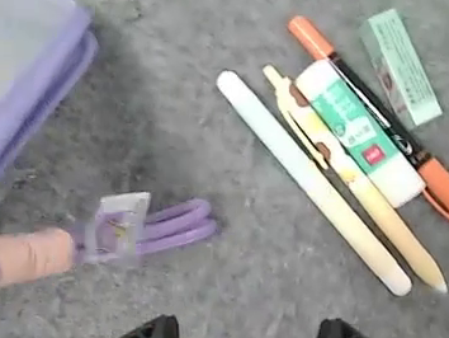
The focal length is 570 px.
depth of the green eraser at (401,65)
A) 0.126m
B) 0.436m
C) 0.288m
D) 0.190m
C
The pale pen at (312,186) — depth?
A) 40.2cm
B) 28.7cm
B
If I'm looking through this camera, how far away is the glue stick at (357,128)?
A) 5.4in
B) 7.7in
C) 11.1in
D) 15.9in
C
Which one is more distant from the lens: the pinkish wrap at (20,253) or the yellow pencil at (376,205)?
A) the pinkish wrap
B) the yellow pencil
B
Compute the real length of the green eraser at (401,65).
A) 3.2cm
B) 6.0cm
B
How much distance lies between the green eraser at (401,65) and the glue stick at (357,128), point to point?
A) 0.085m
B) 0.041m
B
